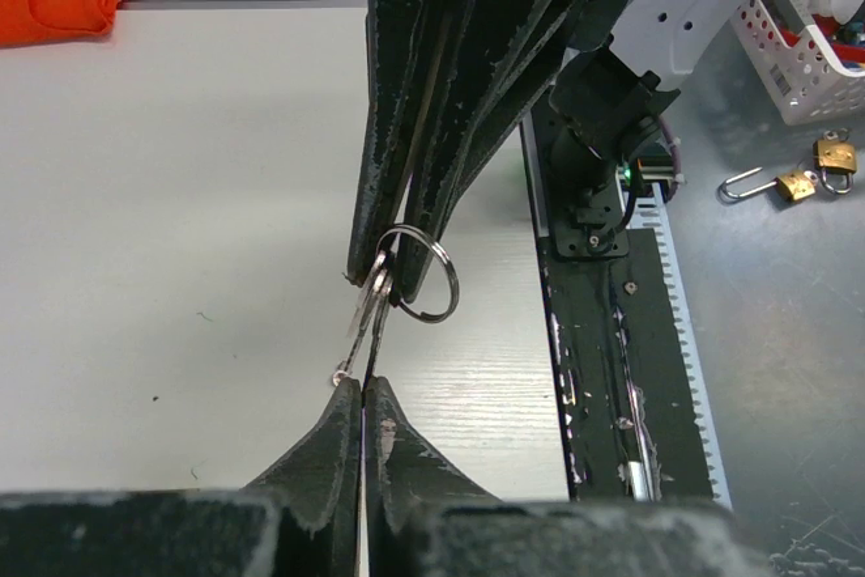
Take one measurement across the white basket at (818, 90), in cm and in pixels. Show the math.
Physical span ~ 7.7 cm
Edge pixels: (795, 123), (829, 46)
Span in the image = sqrt((829 - 795)**2 + (123 - 46)**2) = 84 px
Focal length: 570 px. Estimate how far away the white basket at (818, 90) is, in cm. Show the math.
Distance = focal length * physical span / span in the image = 570 * 7.7 / 84 = 52.2 cm
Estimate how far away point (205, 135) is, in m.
0.575
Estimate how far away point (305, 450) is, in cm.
9.5
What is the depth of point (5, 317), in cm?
50.6
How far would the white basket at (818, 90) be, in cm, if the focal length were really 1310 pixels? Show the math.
Distance = focal length * physical span / span in the image = 1310 * 7.7 / 84 = 120.1 cm
